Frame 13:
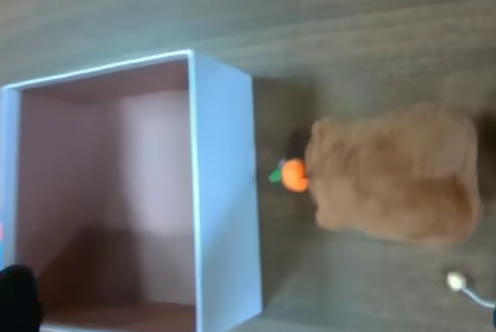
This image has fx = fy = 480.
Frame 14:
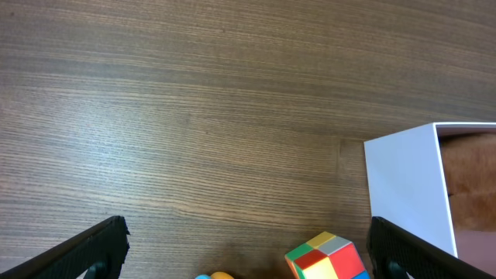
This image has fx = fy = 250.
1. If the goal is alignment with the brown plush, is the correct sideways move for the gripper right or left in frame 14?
right
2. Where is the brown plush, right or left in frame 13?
right
